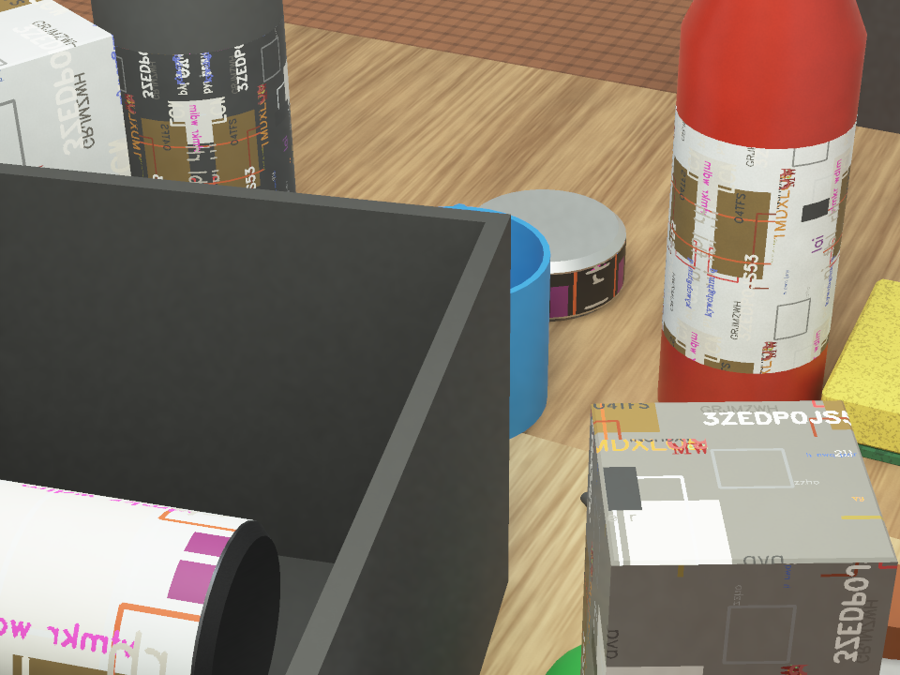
Query: Identify whichever of the spot at pixel (156, 379) and the spot at pixel (610, 452) lies farther from the camera. Format: JSON
Result: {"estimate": "spot at pixel (156, 379)"}
Query: Not the pixel distance, the real one: how far is the spot at pixel (610, 452) from the spot at pixel (835, 303)? Report lengths in cm. Format: JSON
Result: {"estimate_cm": 47.7}
Query: The spot at pixel (835, 303) is how far from the camera? Report lengths in cm. Format: JSON
Result: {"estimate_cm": 88.4}
Query: Using depth, how far is the spot at pixel (92, 330) from the spot at pixel (199, 18)? Report lengths in cm. Format: JSON
Result: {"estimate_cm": 16.7}
Query: How far back from the lens is the spot at pixel (218, 398)? Report lengths in cm. Format: JSON
Result: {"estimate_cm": 67.4}
Query: Tell me the distance between the spot at pixel (322, 189) and the spot at pixel (218, 398). Report lengths in cm. Format: JSON
Result: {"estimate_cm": 34.0}
Query: Say how much deeper the spot at pixel (322, 189) sits than the spot at pixel (199, 18). Report lengths in cm. Format: JSON
Result: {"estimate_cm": 23.5}
